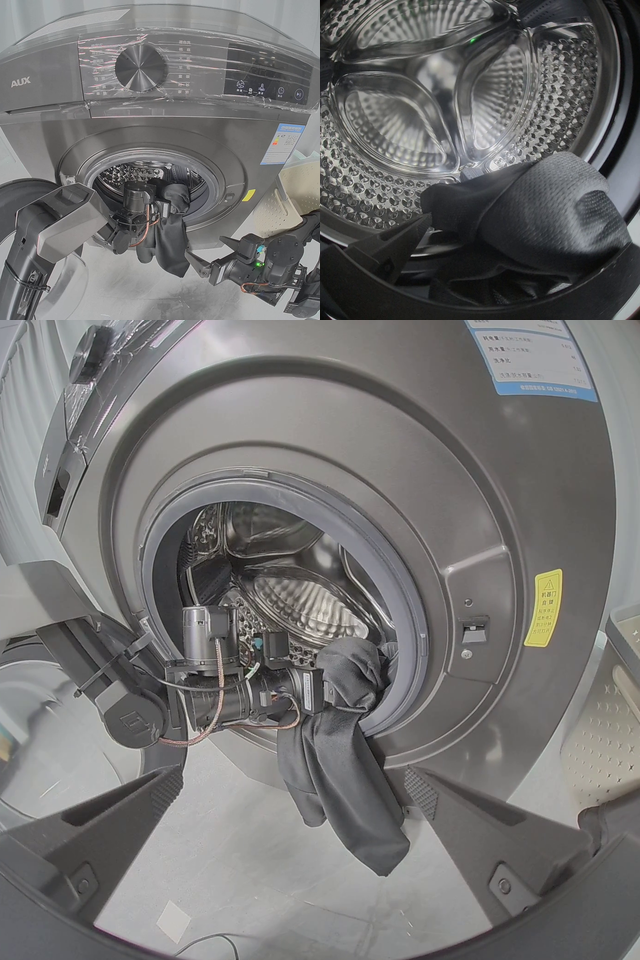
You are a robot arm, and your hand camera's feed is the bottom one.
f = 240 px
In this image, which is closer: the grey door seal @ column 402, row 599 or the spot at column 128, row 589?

The grey door seal @ column 402, row 599

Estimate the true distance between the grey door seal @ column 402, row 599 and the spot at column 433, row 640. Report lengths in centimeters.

4 cm

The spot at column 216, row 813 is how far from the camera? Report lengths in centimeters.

54 cm

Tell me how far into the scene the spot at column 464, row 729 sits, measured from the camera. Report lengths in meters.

0.21 m

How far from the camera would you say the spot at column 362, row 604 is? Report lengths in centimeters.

50 cm

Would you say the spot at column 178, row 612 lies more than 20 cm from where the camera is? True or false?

True

